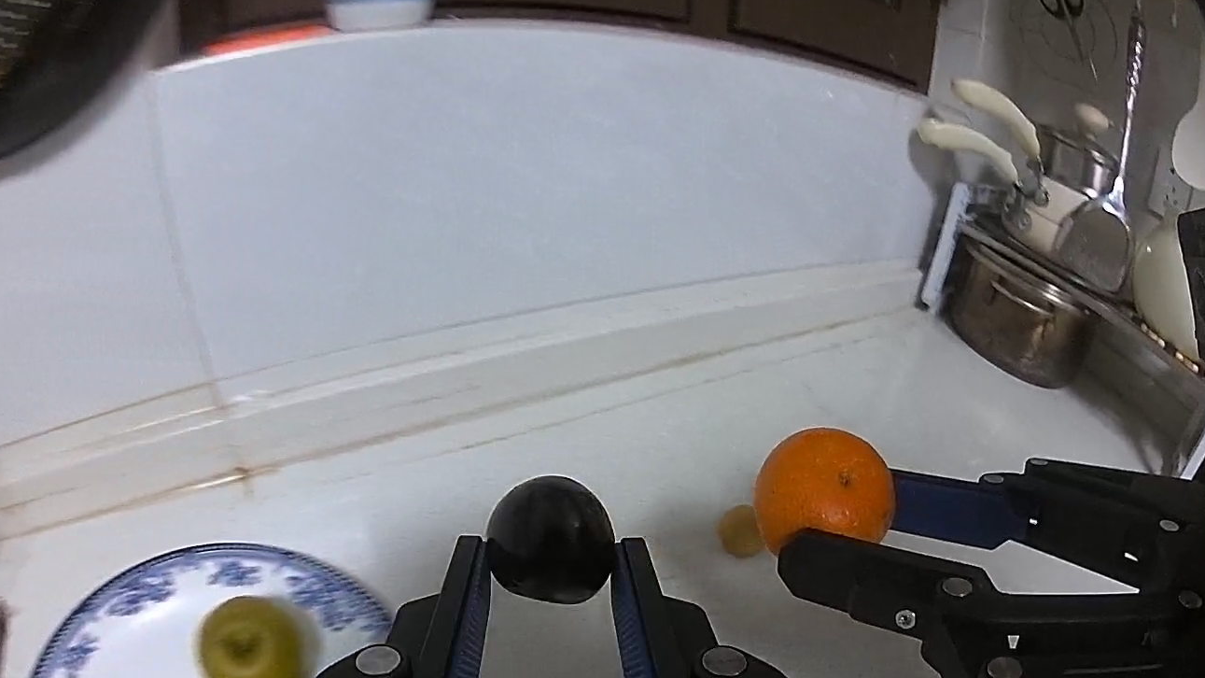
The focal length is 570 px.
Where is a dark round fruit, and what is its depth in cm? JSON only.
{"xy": [551, 538], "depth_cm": 11.8}
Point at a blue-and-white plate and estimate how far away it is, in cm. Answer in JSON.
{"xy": [90, 614], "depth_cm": 21.9}
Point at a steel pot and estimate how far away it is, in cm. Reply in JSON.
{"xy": [1019, 319], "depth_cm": 45.5}
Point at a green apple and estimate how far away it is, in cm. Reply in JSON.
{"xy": [249, 645], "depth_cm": 19.5}
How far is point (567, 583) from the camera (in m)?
0.119
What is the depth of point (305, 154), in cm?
26.2
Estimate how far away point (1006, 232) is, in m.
0.474
